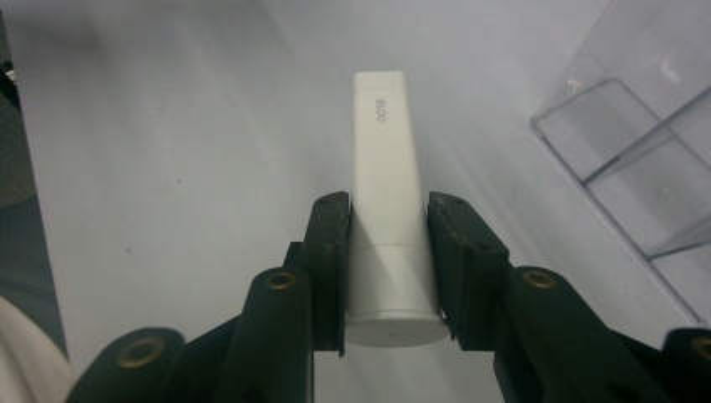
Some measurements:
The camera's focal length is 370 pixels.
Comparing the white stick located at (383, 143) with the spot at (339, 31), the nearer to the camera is the white stick located at (383, 143).
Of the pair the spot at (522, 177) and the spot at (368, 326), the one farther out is the spot at (522, 177).
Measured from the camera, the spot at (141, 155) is 7.8 inches away.
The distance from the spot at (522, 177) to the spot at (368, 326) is 5.4 inches.
